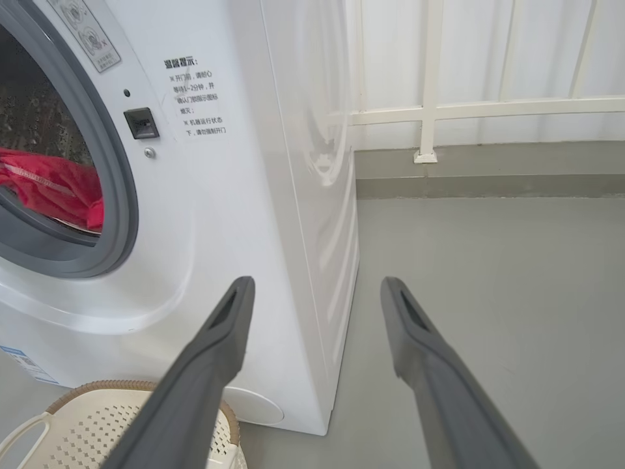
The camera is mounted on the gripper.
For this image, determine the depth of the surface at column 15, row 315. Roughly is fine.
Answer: 17 inches
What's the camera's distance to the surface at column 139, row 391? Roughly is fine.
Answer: 17 inches
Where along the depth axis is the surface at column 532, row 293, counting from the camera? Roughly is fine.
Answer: 26 inches
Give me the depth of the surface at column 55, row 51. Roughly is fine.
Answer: 9 inches
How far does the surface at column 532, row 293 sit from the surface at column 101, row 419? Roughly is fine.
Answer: 33 inches
